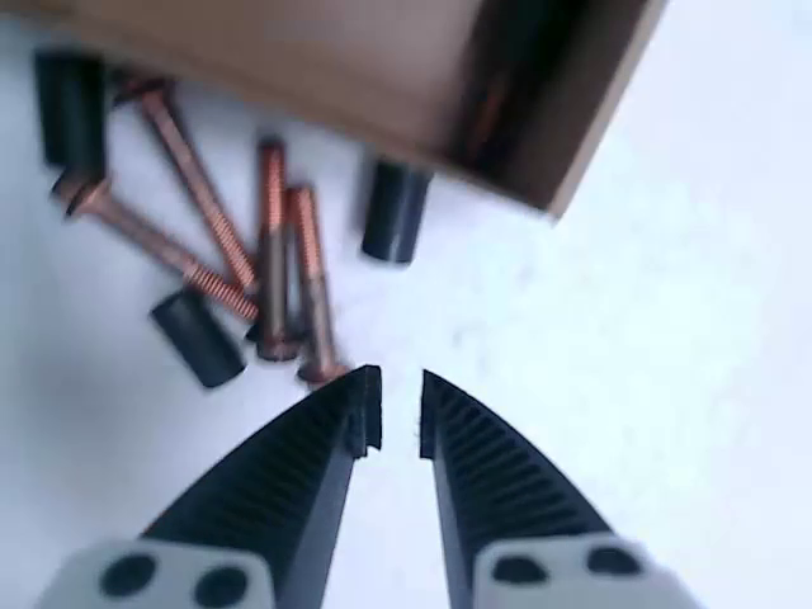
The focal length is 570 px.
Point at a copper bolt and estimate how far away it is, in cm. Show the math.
Position in the image: (274, 345)
Opposite edges: (277, 142), (277, 360)
Apparent span = 360 − 142 = 218 px
Real span ≈ 7.2 cm
Depth = focal length × real span / apparent span = 570 × 7.2 / 218 = 18.8 cm
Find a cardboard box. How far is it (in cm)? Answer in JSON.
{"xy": [376, 70], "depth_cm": 17.4}
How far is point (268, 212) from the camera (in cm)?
18.4
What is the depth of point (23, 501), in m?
0.242
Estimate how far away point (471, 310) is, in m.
0.204
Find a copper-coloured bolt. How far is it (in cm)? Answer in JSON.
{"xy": [150, 91], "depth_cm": 16.7}
